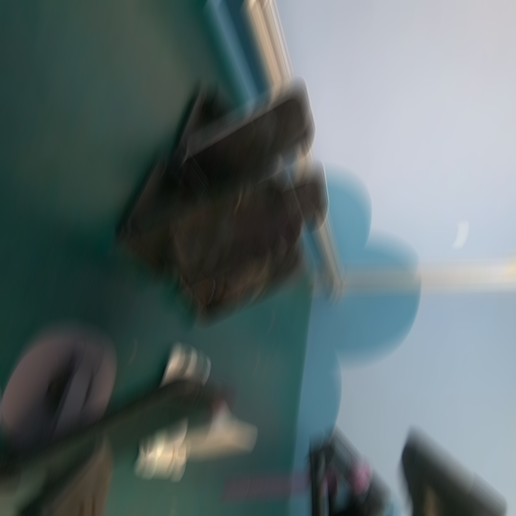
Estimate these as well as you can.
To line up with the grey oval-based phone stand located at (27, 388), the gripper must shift left.
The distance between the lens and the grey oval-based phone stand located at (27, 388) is 19.8 centimetres.
